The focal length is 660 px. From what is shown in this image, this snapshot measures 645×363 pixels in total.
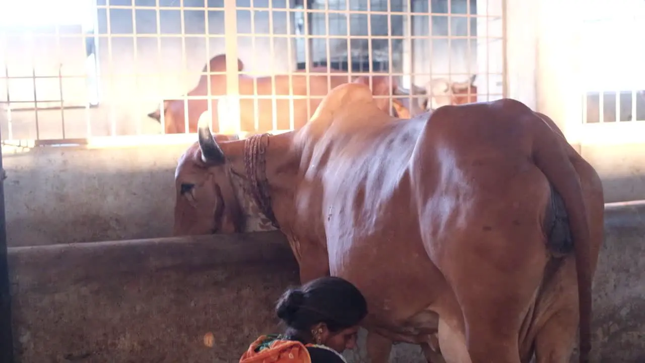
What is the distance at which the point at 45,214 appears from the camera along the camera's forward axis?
3.99m

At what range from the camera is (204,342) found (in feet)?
10.1

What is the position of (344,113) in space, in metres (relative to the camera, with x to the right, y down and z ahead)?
(0.10, -0.31, 3.03)

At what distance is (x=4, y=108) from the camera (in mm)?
6301

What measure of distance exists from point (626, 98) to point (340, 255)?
17.3 feet

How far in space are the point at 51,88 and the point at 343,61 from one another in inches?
159

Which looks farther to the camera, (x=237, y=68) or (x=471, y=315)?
(x=237, y=68)

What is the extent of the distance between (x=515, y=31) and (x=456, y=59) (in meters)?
5.14

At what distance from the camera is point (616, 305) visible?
347 cm

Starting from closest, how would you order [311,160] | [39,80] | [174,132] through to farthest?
1. [311,160]
2. [174,132]
3. [39,80]

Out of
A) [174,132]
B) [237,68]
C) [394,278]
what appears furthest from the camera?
[174,132]

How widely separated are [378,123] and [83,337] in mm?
1634

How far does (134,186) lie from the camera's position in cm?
409

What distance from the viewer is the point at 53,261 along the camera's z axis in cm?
292

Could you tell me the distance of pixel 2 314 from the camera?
9.34 feet

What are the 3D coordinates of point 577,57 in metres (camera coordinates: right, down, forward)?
(1.75, -0.85, 4.49)

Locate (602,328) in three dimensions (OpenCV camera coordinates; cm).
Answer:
(149, 78, 349)

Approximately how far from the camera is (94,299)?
297 centimetres

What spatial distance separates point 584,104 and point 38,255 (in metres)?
3.80

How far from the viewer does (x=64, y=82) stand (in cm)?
814

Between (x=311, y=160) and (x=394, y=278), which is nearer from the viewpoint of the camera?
(x=394, y=278)

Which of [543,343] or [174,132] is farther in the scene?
[174,132]

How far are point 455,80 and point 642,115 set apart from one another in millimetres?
3113
